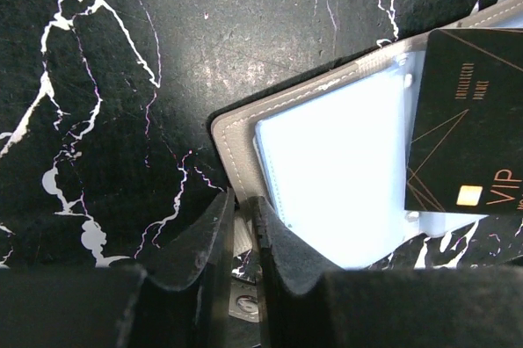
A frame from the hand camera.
Prompt: Align with the black card at pixel column 490, row 125: left or right?
(A) right
(B) left
Response: A

Prompt: From the fingertips, how far forward (along the gripper axis) is the black card at pixel column 490, row 125?
(A) 42 millimeters
(B) 158 millimeters
(C) 81 millimeters
(D) 21 millimeters
Response: D

